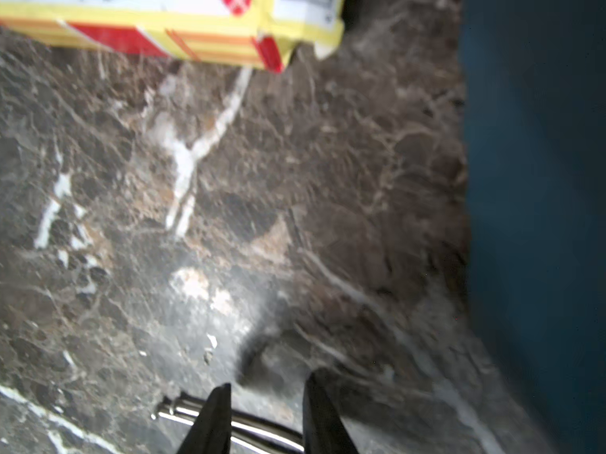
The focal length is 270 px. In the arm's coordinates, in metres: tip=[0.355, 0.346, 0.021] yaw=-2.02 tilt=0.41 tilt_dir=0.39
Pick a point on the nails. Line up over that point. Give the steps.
Nails: pixel (257, 432)
Going straight down, the gripper lands at: (270, 384)
Offset right in the image ≈ -0.005 m
Offset up in the image ≈ -0.022 m
Image right, in the arm's axes = (cos(yaw), sin(yaw)) = (cos(-2.02), sin(-2.02)) = (-0.434, -0.901)
Image up, in the arm's axes = (-sin(yaw), cos(yaw)) = (0.901, -0.434)
Move = offset right × image right + offset up × image up = -0.005 × (-0.434, -0.901) + (-0.022) × (0.901, -0.434) = (-0.018, 0.014) m
Goal = tip + move = (0.355, 0.346) + (-0.018, 0.014) = (0.337, 0.360) m
Distance to move = √((-0.018)² + 0.014²) = 0.023 m
Already lined up (within 0.02 m)? 0.023 ≥ 0.02, so no
